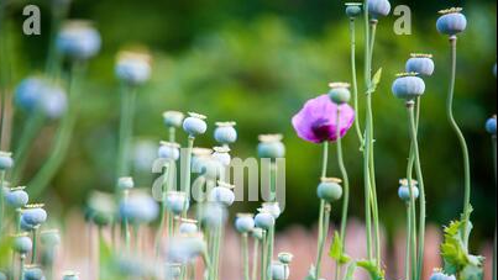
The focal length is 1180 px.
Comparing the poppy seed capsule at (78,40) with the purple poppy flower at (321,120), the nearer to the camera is the poppy seed capsule.
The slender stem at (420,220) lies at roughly 1.41 m from the camera.
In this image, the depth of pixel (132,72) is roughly 1.22 m.
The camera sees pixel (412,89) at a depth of 1.40 m.
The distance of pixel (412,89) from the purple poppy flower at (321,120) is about 0.12 m.
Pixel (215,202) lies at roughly 1.38 m from the camera.
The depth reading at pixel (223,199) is 1.38 m.
